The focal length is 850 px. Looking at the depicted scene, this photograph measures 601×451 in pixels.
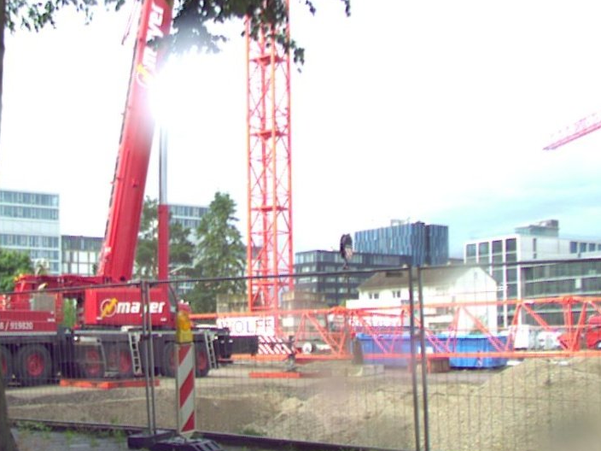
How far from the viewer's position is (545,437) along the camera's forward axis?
1867cm

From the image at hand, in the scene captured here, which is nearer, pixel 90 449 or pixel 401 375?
pixel 90 449

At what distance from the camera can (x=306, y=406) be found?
27.0m

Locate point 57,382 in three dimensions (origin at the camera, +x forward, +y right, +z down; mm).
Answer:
(11124, -3275, 2048)

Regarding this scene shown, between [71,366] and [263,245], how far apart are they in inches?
1712

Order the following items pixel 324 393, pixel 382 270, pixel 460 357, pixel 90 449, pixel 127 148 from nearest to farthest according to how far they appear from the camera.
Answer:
pixel 382 270
pixel 90 449
pixel 324 393
pixel 127 148
pixel 460 357

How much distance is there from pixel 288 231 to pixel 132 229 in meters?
20.7

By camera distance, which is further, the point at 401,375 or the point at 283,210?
the point at 283,210

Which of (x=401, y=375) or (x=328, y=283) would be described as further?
(x=401, y=375)

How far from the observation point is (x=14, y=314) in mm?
26530

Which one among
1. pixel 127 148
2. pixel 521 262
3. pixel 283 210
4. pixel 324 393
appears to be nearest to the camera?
pixel 521 262

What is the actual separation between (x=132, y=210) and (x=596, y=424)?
777 inches

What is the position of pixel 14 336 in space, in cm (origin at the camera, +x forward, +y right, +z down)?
(2647, -922, 342)

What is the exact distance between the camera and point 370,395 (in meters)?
29.3

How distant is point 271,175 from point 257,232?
11.7 feet

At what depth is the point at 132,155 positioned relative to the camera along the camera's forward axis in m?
34.1

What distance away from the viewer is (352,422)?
24302 mm

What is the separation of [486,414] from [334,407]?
7.28 meters

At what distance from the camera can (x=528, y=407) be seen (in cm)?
1970

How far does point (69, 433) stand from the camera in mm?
11315

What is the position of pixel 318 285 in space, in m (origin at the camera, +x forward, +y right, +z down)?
(9.07, 0.17, 0.61)

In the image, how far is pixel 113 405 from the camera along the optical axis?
23.8 meters

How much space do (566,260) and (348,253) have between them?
30102 mm
